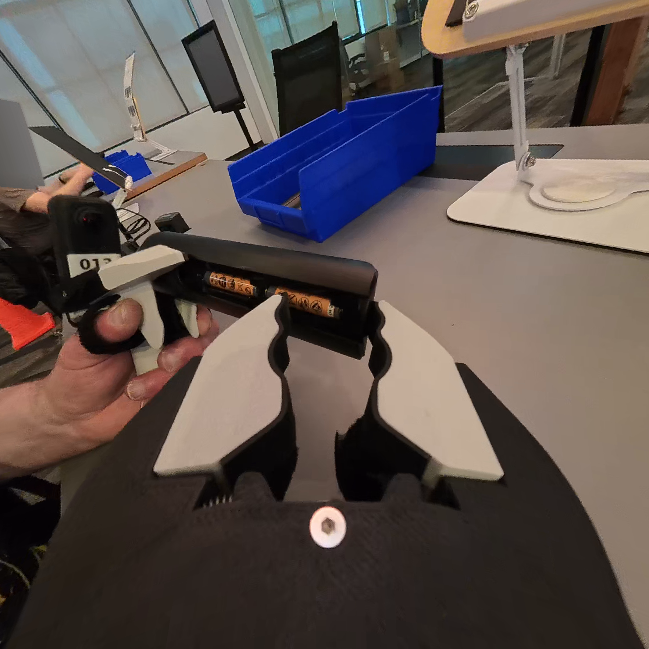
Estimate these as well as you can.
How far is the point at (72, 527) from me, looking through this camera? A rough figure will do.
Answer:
0.05 m.
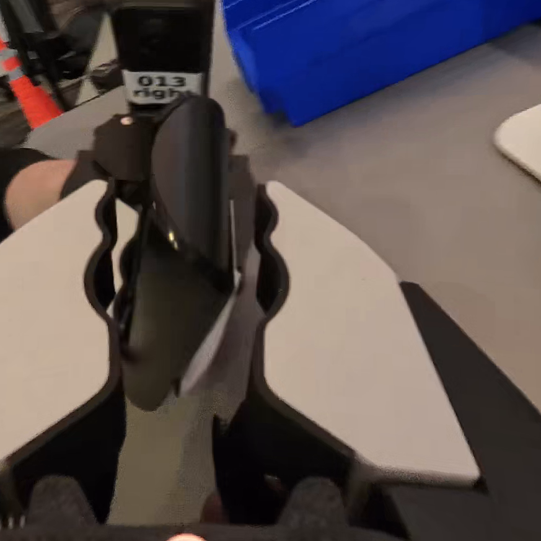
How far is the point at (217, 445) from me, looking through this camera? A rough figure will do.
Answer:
0.26 m.
